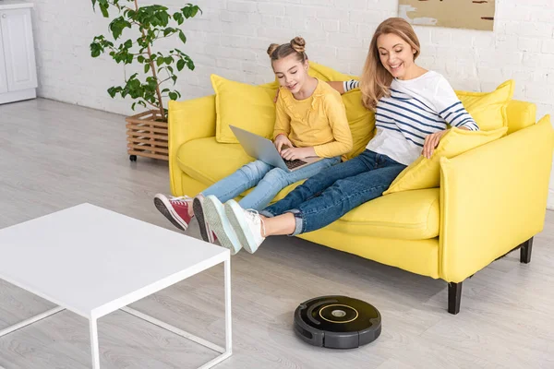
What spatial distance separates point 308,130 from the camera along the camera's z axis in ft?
10.5

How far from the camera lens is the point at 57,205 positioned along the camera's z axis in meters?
3.74

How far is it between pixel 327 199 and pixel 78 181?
6.35 ft

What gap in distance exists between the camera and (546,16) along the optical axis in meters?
3.38

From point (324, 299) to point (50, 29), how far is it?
424cm

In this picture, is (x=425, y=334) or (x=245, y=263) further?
(x=245, y=263)

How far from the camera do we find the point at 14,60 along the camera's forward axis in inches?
234

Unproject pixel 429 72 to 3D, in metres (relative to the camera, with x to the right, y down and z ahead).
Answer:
(0.61, -0.45, 2.93)

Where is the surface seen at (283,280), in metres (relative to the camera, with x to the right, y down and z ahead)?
(0.02, 0.38, 2.91)

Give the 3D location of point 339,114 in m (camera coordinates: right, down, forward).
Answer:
(0.27, -0.30, 3.12)

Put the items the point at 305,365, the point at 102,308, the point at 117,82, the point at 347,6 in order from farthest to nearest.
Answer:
the point at 117,82 > the point at 347,6 > the point at 305,365 > the point at 102,308

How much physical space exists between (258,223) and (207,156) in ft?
2.57

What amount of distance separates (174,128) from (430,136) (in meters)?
1.30

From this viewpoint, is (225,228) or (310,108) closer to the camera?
(225,228)

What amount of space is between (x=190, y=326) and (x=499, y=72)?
6.66 ft

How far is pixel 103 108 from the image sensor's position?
5.77 meters

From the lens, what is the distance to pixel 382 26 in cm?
290

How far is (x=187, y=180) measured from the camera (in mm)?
3453

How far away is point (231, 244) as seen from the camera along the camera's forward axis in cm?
263

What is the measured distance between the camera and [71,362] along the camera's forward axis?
7.70 ft

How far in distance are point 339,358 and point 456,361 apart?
14.7 inches

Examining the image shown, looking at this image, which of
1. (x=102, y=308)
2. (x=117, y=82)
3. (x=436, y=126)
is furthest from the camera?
(x=117, y=82)
